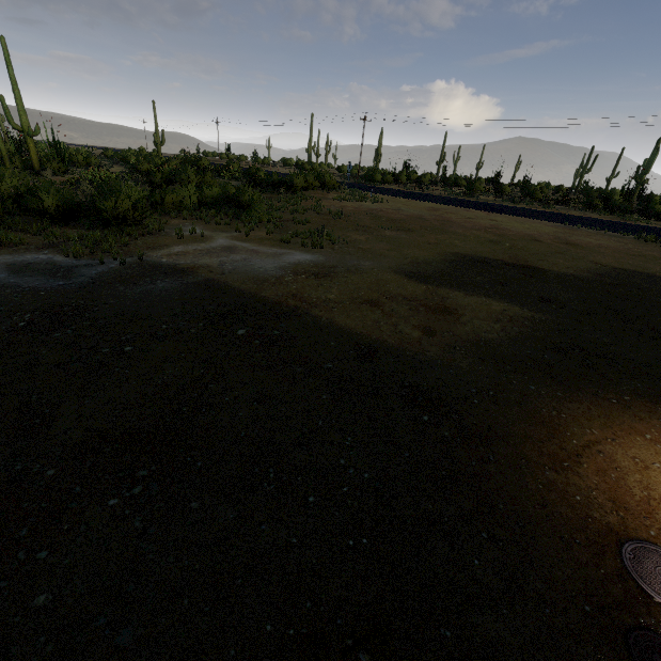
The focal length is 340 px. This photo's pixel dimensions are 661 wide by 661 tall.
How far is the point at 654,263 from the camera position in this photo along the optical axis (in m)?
15.5

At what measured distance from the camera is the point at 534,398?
18.3 ft

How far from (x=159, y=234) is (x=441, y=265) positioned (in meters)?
11.7

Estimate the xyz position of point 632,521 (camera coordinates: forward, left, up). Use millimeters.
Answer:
(3614, -3163, -1997)

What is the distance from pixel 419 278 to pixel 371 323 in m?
4.05

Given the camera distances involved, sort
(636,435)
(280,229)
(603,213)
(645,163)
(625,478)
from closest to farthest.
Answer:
(625,478) → (636,435) → (280,229) → (603,213) → (645,163)

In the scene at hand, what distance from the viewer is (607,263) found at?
14.8 metres

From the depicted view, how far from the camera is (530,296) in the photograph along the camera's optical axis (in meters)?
10.3

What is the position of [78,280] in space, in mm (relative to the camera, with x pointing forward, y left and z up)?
(9103, 6745, 1351)

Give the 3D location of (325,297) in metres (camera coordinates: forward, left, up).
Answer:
(9.12, 0.14, 0.89)

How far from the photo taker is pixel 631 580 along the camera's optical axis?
307 cm

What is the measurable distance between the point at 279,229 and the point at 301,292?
30.1ft

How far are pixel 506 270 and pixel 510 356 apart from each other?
23.3ft

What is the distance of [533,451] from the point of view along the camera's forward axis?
14.7ft

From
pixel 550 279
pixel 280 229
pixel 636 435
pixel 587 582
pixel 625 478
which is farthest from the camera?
pixel 280 229

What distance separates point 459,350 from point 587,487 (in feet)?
10.9

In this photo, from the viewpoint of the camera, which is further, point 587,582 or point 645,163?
point 645,163

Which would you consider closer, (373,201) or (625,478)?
(625,478)

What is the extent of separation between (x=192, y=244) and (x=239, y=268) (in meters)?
3.87

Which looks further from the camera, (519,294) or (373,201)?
(373,201)

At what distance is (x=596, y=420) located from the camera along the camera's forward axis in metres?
5.13

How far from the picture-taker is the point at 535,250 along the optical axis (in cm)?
1633

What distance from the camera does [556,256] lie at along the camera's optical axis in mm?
15234
